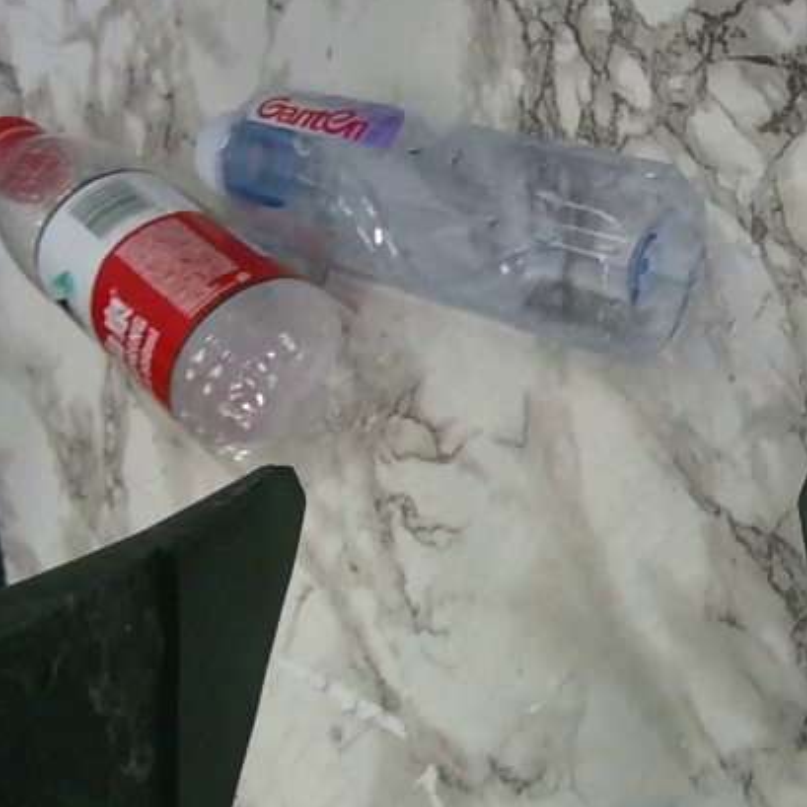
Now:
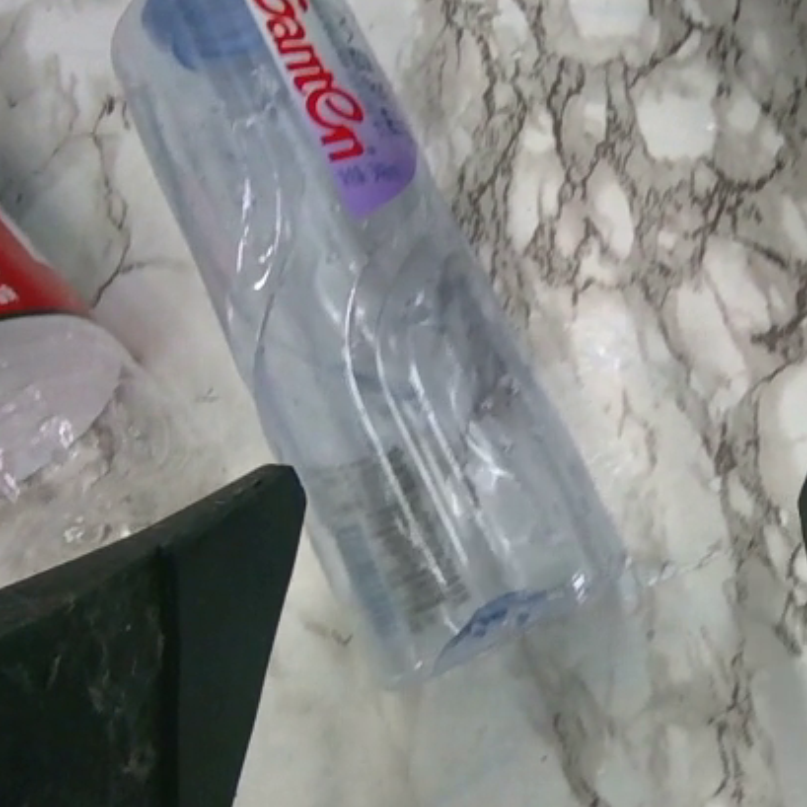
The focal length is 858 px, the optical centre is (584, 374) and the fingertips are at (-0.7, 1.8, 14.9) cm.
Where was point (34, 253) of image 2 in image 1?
[258, 250]
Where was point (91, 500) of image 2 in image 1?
[341, 391]
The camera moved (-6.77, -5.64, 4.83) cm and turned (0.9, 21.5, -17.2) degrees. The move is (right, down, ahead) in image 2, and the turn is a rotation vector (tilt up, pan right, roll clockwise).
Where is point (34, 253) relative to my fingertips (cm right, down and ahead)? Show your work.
Same point in image 1: (258, 250)
Lens distortion: small
Corrected for the turn = (258, 250) rotated by (-0.9, -21.5, 17.2) degrees = (-118, 66)
Shift in y = 66 - 253 = -187 px
Pixels from centre = 66 - 374 = -308 px
Depth = (focal length * move down - pixels from centre * move ahead) / shift = (858 * (-5.64) - (-308) * 4.83) / (-187) = (-4839.12 - (-1487.64)) / (-187) = -3351.48 / (-187) = 17.9 cm
Right of the camera = (x - centre x) * depth / focal length = (34 - 584) * 17.9 / 858 = -11.5 cm
Down from the camera = (y - centre y) * depth / focal length = (253 - 374) * 17.9 / 858 = -2.5 cm
Offset = (right, down, depth) - fingertips = (-11.5, -2.5, 17.9) - (-0.7, 1.8, 14.9) = (-10.8, -4.3, 3.0) cm
Is that point where the fingertips would close? no
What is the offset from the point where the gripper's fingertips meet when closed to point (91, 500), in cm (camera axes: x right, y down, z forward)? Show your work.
Same point in image 1: (341, 391)
Lens distortion: small
Corrected for the turn = (341, 391) rotated by (-0.9, -21.5, 17.2) degrees = (-59, 266)
Shift in y = 266 - 500 = -234 px
Pixels from centre = 266 - 374 = -108 px
Depth = (focal length * move down - pixels from centre * move ahead) / shift = (858 * (-5.64) - (-108) * 4.83) / (-234) = (-4839.12 - (-521.64)) / (-234) = -4317.48 / (-234) = 18.5 cm
Right of the camera = (x - centre x) * depth / focal length = (91 - 584) * 18.5 / 858 = -10.6 cm
Down from the camera = (y - centre y) * depth / focal length = (500 - 374) * 18.5 / 858 = 2.7 cm
Offset = (right, down, depth) - fingertips = (-10.6, 2.7, 18.5) - (-0.7, 1.8, 14.9) = (-9.9, 0.9, 3.6) cm
Is that point where the fingertips would close? no
